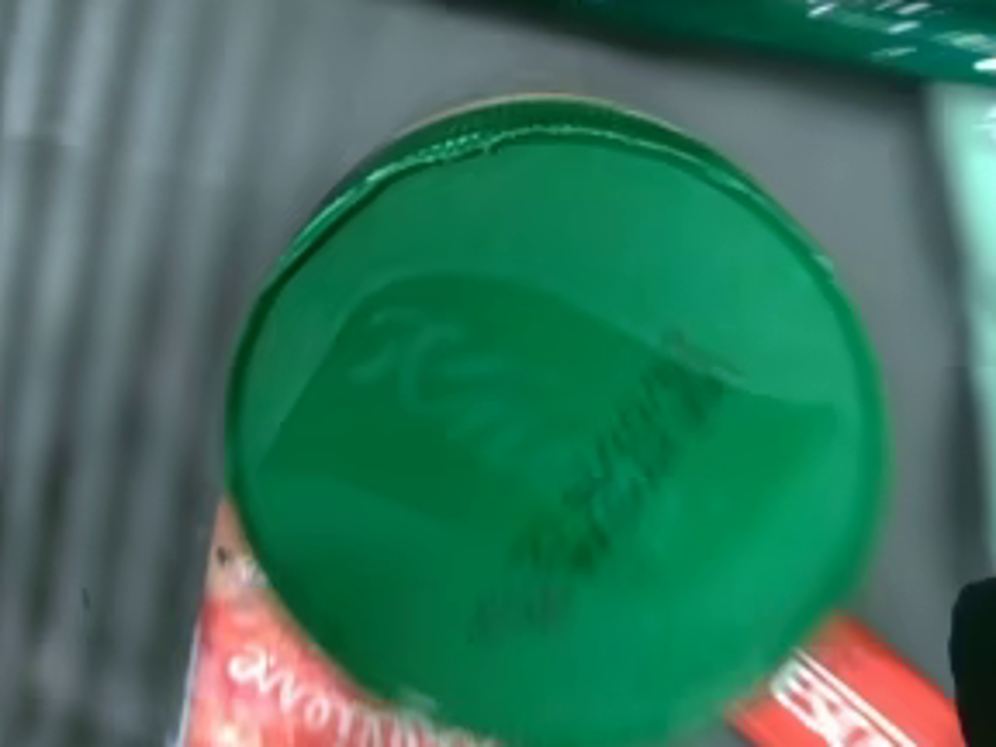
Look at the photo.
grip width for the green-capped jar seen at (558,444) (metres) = 0.064
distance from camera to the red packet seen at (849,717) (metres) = 0.190
